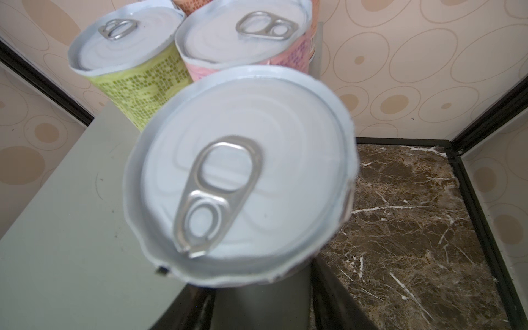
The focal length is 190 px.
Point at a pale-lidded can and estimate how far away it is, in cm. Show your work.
Position in the image: (123, 53)
Endpoints: (101, 90), (183, 12)
Apparent span = sqrt((183 - 101)^2 + (90 - 12)^2) = 113 px
Physical span: about 6.7 cm
Depth = focal length * physical span / apparent span = 190 * 6.7 / 113 = 11.3 cm
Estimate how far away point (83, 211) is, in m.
0.13
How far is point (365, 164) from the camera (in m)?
0.50
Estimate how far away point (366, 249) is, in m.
0.40
